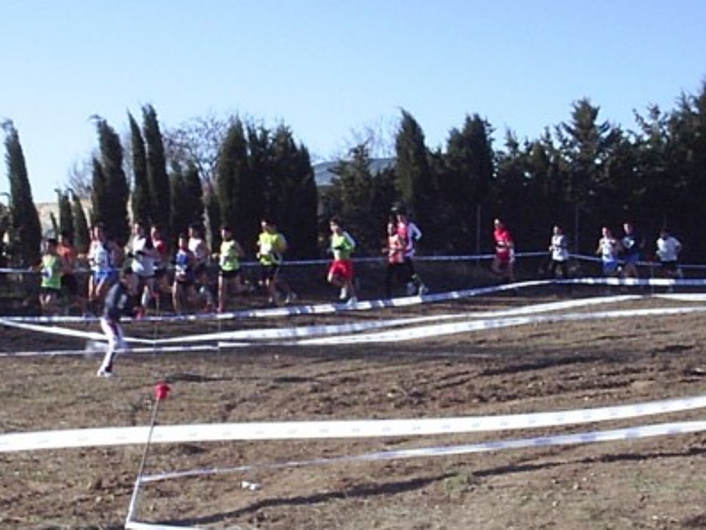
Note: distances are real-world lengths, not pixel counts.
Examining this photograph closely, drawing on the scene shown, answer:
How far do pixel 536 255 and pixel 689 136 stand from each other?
838 centimetres

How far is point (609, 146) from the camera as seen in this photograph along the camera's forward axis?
42720 mm

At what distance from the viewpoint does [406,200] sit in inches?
1545

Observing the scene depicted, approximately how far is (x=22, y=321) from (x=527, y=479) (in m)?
17.1

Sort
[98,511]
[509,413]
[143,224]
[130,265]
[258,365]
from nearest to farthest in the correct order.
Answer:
1. [98,511]
2. [509,413]
3. [258,365]
4. [130,265]
5. [143,224]

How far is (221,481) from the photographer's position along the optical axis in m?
11.0

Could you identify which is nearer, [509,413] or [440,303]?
[509,413]

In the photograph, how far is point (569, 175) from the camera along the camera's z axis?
4194 cm

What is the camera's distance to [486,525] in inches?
365

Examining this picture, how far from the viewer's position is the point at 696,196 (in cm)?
4412

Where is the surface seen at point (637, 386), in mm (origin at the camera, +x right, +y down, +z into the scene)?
(3497, 1508, 15925)

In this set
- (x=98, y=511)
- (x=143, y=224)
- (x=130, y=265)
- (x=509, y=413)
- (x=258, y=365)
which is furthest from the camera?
(x=143, y=224)

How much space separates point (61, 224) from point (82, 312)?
8.10 metres

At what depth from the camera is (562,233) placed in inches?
1481

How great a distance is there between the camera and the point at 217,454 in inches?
480

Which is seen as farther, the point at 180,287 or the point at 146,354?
the point at 180,287

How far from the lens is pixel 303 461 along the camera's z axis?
11.6 meters

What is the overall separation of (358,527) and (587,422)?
178 inches

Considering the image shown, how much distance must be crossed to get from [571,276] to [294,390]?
22.2 metres

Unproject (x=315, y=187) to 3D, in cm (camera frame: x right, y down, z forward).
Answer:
(-115, -236, 3882)

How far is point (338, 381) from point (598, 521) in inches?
312

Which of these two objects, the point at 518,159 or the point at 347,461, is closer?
the point at 347,461

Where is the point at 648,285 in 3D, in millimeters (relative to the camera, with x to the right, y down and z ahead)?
(7498, 536, 33057)
